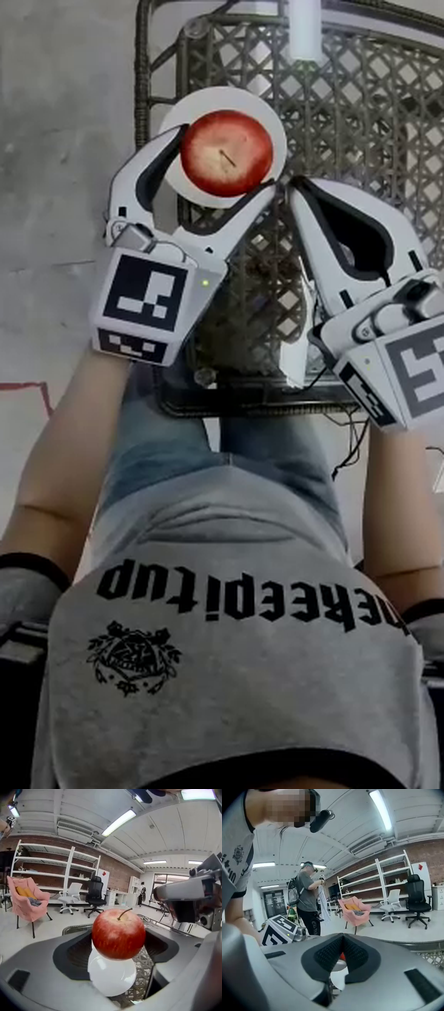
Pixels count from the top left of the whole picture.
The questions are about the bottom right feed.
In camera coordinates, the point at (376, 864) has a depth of 62 inches.
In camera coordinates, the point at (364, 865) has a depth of 91 inches.
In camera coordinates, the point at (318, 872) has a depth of 147 inches.
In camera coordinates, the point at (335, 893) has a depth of 139 inches.
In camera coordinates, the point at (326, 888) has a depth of 180 inches.
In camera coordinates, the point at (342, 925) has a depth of 71 inches.
